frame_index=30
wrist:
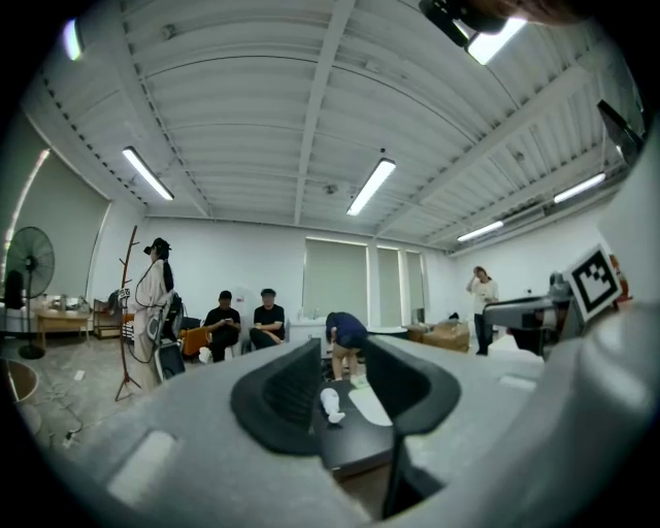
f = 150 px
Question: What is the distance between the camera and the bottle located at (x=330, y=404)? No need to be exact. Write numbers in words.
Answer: forty-five centimetres

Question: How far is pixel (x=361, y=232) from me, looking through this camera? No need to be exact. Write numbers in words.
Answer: three hundred forty-nine centimetres

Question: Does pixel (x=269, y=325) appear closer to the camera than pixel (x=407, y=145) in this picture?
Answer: no

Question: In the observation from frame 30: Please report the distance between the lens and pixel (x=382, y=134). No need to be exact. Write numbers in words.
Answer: one hundred forty-two centimetres

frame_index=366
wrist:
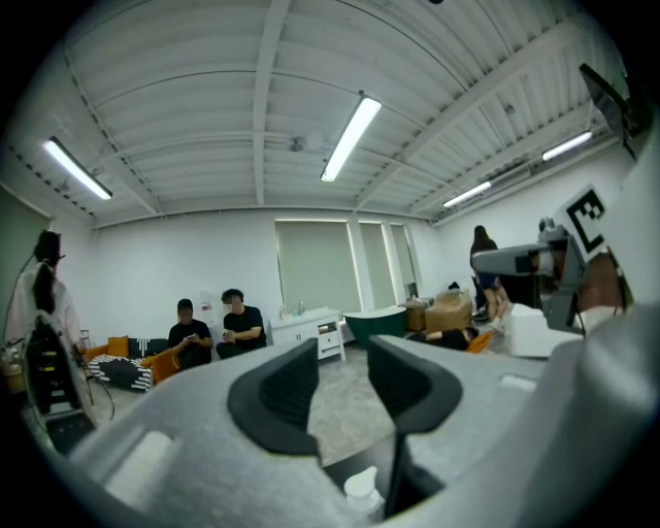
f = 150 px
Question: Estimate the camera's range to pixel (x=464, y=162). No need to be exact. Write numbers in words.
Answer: two hundred twelve centimetres

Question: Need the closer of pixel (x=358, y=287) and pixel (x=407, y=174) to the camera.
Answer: pixel (x=407, y=174)

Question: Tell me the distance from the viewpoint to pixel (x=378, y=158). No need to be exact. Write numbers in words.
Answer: two hundred five centimetres

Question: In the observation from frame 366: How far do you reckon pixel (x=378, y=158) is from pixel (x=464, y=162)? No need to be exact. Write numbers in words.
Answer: one hundred seventy-six centimetres

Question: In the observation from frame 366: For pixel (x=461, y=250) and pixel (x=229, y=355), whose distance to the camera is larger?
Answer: pixel (x=461, y=250)

